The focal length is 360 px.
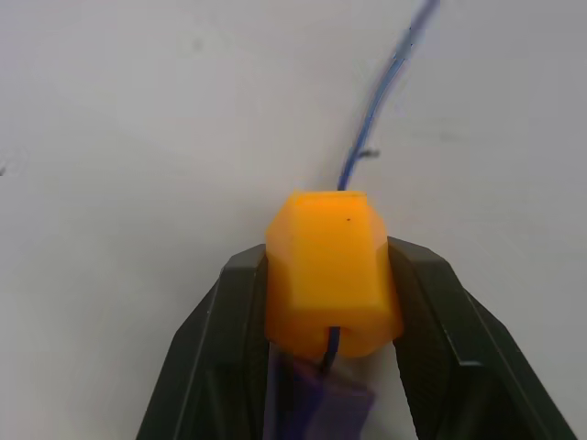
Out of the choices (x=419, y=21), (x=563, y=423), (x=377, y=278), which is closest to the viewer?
(x=563, y=423)

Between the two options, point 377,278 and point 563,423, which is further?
point 377,278

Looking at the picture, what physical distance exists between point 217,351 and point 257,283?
17 millimetres

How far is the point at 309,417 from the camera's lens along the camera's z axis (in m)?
0.09

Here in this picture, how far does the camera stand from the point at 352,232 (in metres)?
0.08

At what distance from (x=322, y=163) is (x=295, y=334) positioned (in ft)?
0.17

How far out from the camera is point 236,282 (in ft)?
0.24

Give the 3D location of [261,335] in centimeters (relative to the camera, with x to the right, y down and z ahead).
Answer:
(-0.6, 2.4, 7.4)

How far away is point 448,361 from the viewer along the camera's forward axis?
0.195ft

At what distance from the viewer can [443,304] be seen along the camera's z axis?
65mm

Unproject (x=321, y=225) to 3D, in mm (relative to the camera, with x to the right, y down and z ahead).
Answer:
(7, 2, 84)

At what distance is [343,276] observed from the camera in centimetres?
7.8

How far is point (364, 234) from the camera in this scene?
0.272 ft

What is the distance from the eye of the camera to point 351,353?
0.09 metres

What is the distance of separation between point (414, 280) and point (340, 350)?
27mm

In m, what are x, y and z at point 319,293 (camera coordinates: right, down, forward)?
(0.006, 0.016, 0.076)

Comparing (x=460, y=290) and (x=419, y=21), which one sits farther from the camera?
(x=419, y=21)

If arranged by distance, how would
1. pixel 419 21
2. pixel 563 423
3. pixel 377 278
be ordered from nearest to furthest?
pixel 563 423 → pixel 377 278 → pixel 419 21

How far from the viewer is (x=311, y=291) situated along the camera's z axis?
7.7 centimetres

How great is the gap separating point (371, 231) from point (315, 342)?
2.9 cm

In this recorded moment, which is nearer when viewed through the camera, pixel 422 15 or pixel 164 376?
pixel 164 376

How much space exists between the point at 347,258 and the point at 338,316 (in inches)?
0.50

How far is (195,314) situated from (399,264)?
0.04 meters
